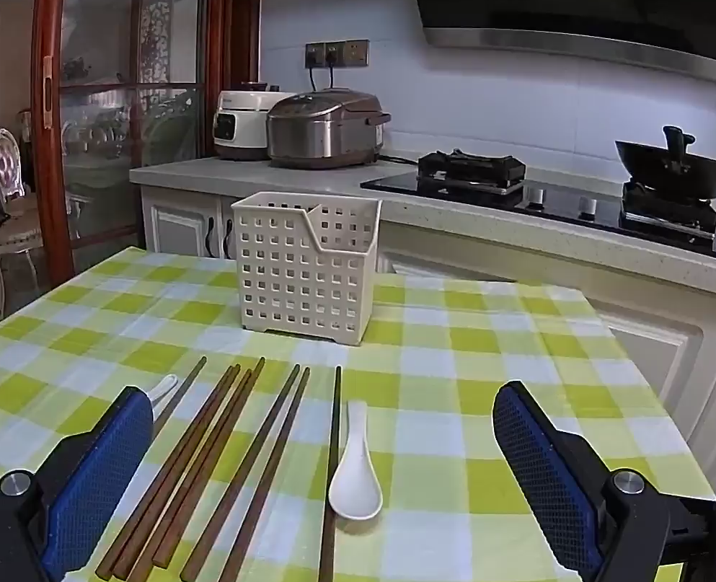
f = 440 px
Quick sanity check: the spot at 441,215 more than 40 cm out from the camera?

Yes

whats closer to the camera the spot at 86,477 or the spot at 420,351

The spot at 86,477

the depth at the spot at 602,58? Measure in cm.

89.7 cm

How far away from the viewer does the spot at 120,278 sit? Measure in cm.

62.5 cm

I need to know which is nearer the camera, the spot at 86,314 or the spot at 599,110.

The spot at 86,314

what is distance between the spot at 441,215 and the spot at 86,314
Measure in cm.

56.7 cm

